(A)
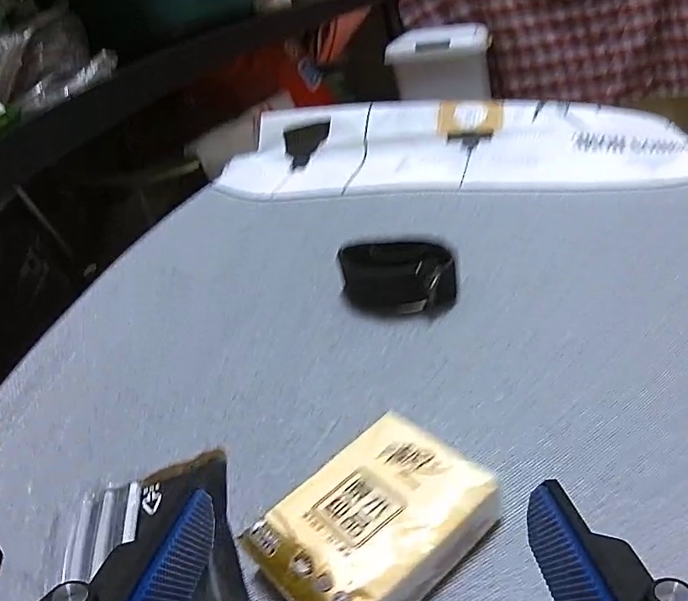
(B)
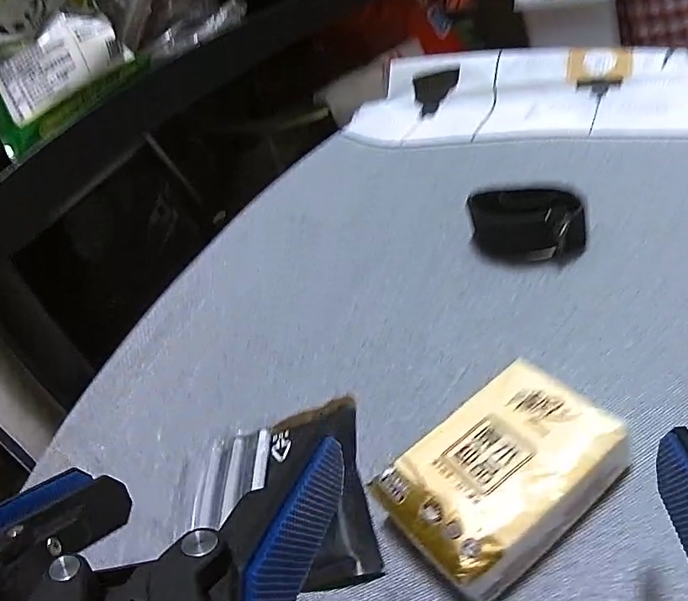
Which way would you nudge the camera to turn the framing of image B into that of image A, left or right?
Right
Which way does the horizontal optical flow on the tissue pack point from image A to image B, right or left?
Right
